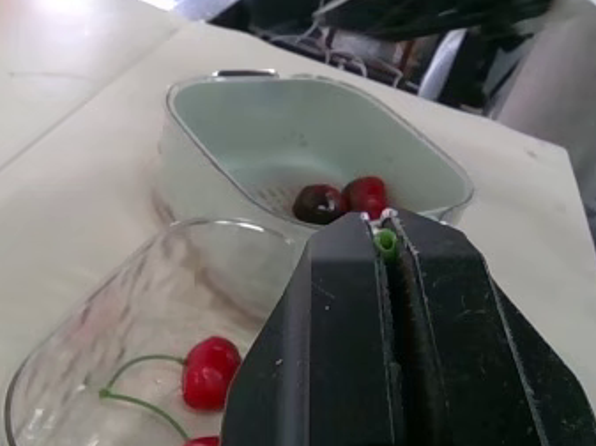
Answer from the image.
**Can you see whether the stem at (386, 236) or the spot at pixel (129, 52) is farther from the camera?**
spot at pixel (129, 52)

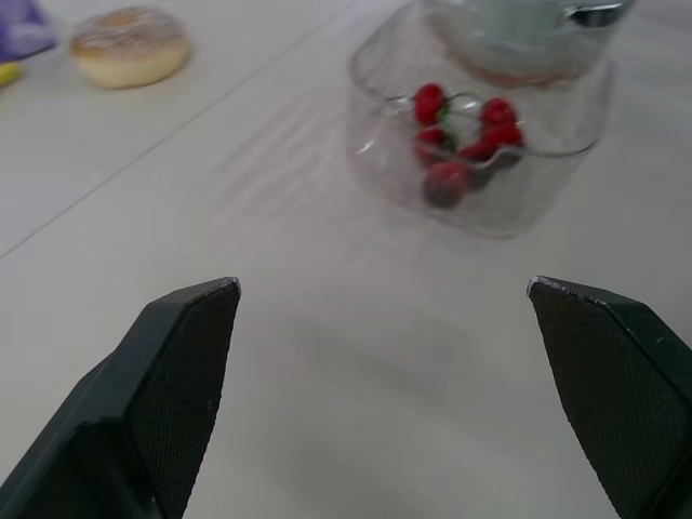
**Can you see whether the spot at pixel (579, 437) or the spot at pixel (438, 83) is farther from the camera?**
spot at pixel (438, 83)

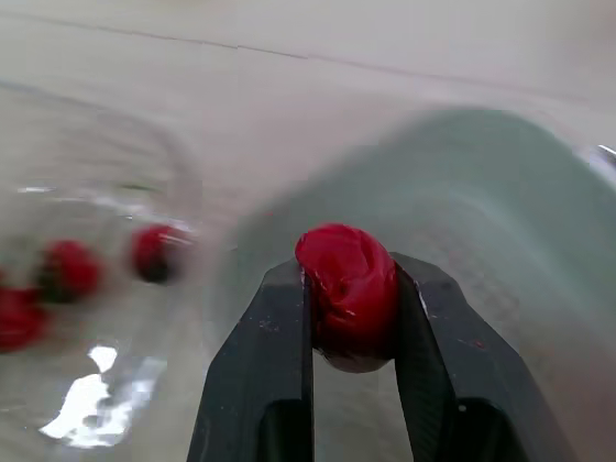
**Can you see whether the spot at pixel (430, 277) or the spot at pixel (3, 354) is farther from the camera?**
spot at pixel (3, 354)

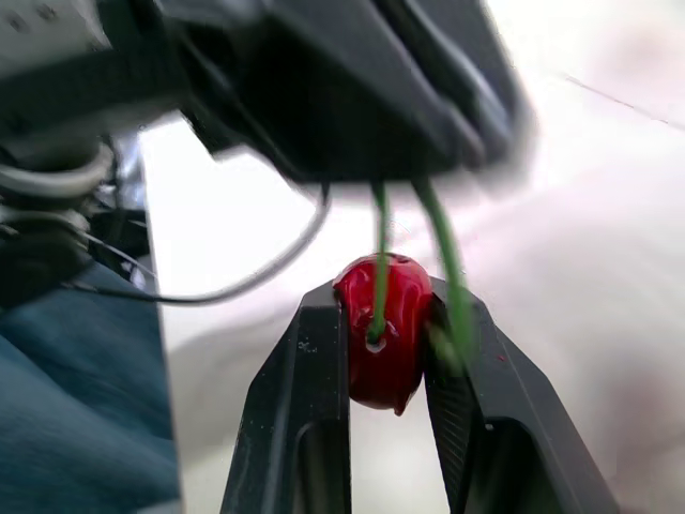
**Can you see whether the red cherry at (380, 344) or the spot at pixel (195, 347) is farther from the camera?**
spot at pixel (195, 347)

